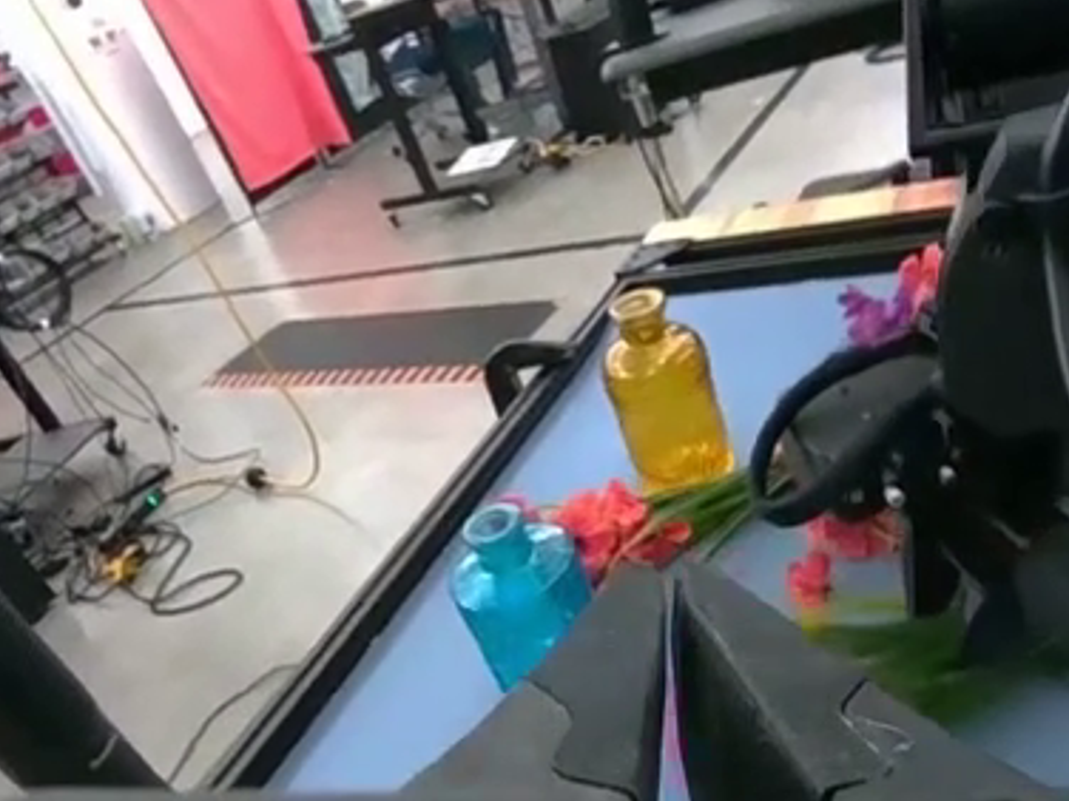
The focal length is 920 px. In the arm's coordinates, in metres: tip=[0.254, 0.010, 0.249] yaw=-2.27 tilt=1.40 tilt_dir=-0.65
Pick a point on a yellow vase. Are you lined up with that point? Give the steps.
Yellow vase: pixel (661, 376)
Where the gripper would land if it went straight down: below the picture
Offset right in the picture ~ -0.012 m
Offset up in the picture ~ 0.391 m
Picture right, in the arm's axes = (cos(yaw), sin(yaw)) = (cos(-2.27), sin(-2.27)) = (-0.644, -0.765)
Picture up, in the arm's axes = (-sin(yaw), cos(yaw)) = (0.765, -0.644)
Move = offset right * picture right + offset up * picture up = -0.012 * (-0.644, -0.765) + 0.391 * (0.765, -0.644) = (0.307, -0.243) m
Target = tip + move = (0.254, 0.010) + (0.307, -0.243) = (0.561, -0.233) m
Length of the move = sqrt(0.307**2 + (-0.243)**2) = 0.392 m
Lined up (within 0.02 m)? 0.392 >= 0.02, so no
